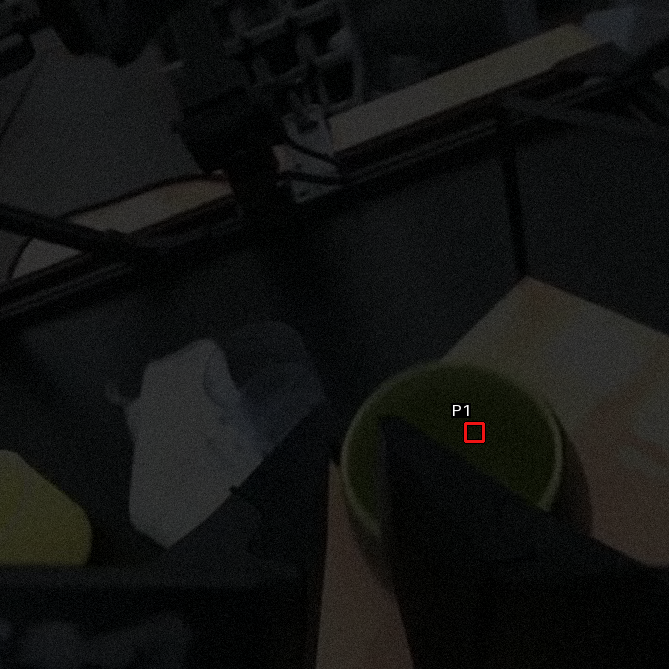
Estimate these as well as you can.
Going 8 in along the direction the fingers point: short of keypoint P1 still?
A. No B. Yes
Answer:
A
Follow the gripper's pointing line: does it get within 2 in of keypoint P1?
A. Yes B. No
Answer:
B
